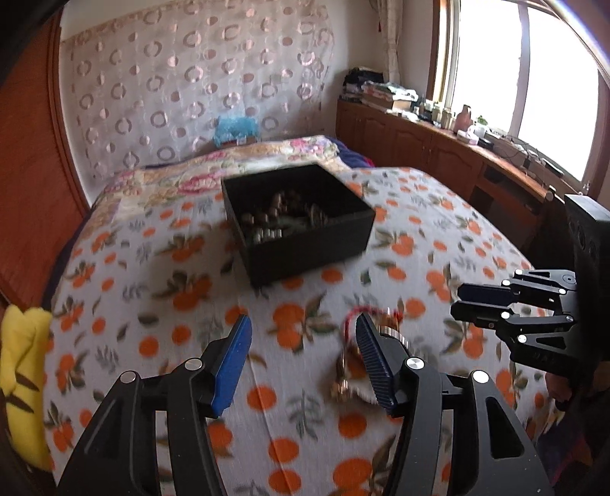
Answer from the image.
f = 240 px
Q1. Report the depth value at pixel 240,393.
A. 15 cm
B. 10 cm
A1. A

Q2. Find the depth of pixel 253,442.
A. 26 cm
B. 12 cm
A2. B

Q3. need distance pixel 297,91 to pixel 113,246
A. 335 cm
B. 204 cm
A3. B

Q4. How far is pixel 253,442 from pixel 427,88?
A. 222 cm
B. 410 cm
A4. A

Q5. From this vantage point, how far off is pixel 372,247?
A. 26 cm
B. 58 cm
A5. A

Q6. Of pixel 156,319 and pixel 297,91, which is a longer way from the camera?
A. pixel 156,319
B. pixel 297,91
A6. B

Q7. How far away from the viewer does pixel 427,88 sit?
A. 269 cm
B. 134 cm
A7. B

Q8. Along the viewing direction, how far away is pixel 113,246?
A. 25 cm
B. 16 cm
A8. A

